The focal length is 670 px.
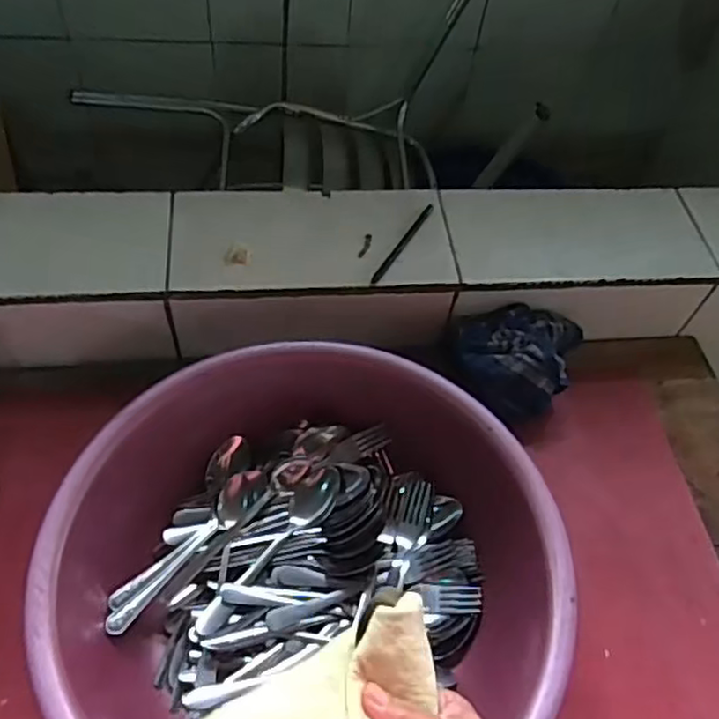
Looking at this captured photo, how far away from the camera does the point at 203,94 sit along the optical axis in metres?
1.572

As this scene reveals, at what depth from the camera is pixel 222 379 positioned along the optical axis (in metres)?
0.611

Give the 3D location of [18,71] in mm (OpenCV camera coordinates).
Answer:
(-763, -644, 1497)

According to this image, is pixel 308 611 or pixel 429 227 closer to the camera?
pixel 308 611

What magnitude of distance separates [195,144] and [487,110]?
2.326 ft

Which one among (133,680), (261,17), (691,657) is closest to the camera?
(133,680)

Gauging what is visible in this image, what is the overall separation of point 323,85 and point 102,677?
139.0 centimetres

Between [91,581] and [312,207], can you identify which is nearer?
[91,581]

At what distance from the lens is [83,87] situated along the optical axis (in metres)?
1.525

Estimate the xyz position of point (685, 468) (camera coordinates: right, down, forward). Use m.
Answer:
(0.357, 0.119, 0.732)

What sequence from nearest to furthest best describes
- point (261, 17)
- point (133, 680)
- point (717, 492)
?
point (133, 680) < point (717, 492) < point (261, 17)

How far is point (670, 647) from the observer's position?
60.2 cm

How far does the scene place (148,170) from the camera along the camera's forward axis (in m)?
1.630

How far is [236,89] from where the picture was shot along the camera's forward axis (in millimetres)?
1565

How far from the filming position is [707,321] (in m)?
1.932

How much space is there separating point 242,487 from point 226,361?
0.379 feet

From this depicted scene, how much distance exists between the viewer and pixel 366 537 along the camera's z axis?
23.40 inches

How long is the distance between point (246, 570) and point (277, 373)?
0.178 m

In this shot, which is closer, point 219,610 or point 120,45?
point 219,610

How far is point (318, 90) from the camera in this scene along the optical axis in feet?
5.177

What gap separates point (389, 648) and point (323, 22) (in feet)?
4.698

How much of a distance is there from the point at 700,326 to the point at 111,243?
1772mm

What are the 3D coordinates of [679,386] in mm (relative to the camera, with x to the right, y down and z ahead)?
(371, 31, 775)
